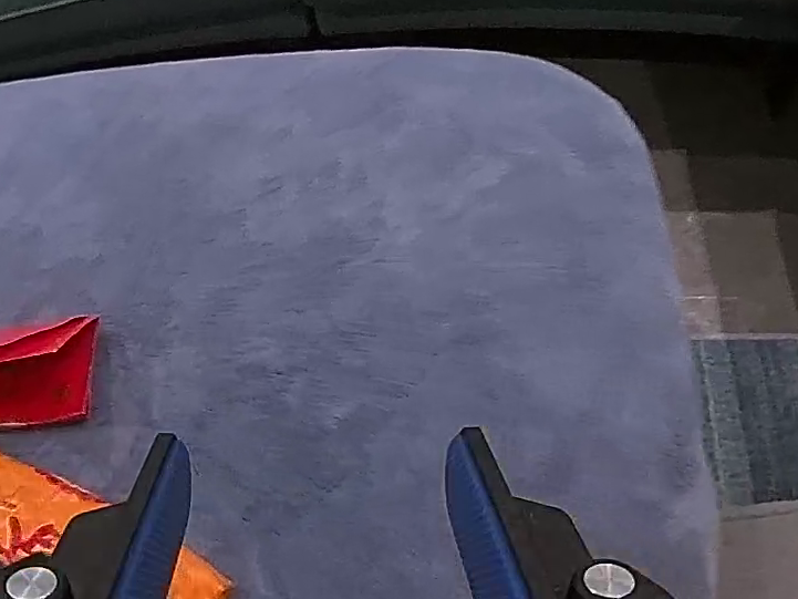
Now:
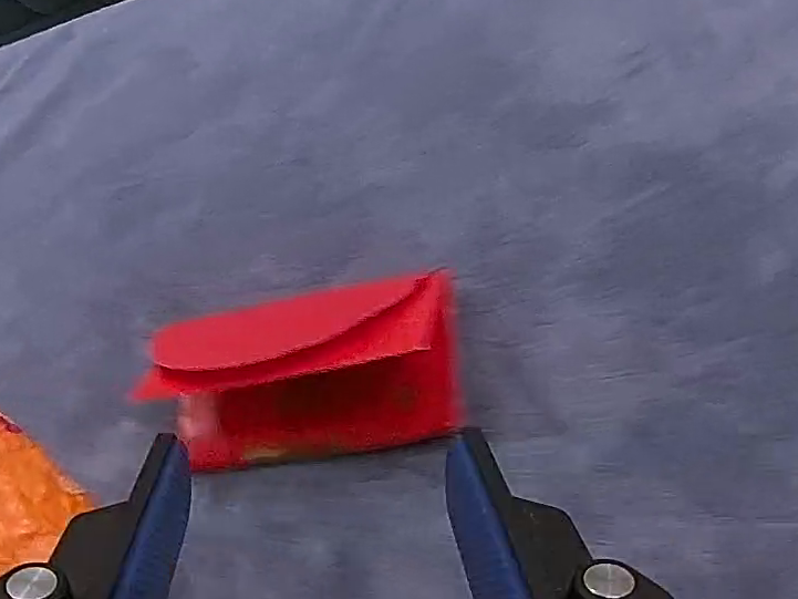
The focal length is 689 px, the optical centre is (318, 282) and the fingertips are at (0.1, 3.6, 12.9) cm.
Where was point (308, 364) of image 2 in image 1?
out of view
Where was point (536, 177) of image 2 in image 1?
[175, 261]
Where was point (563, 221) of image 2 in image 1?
[184, 293]
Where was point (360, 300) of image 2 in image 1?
[40, 325]
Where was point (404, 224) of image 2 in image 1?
[84, 285]
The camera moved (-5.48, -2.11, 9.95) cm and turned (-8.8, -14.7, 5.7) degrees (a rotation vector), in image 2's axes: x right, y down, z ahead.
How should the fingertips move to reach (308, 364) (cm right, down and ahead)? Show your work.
Same point in image 1: out of view, so can't triangulate
Depth by eye ≈ 17.9 cm
Right of the camera = (x - centre x) × depth / focal length = (308 - 318) × 17.9 / 689 = -0.3 cm
Down from the camera = (y - centre y) × depth / focal length = (364 - 282) × 17.9 / 689 = 2.1 cm
From the fingertips = (right, down, depth) - fingertips = (-0.3, 2.1, 17.9) - (0.1, 3.6, 12.9) = (-0.4, -1.5, 5.0) cm
Would closing now pinch that exact spot? no
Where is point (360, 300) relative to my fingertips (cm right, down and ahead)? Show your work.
Same point in image 1: (40, 325)
Lens distortion: too large to triangulate
Depth by eye ≈ 19.0 cm
Right of the camera = (x - centre x) × depth / focal length = (360 - 318) × 19.0 / 689 = 1.2 cm
Down from the camera = (y - centre y) × depth / focal length = (300 - 282) × 19.0 / 689 = 0.5 cm
From the fingertips = (right, down, depth) - fingertips = (1.2, 0.5, 19.0) - (0.1, 3.6, 12.9) = (1.1, -3.1, 6.1) cm
Would closing now pinch that exact spot? no
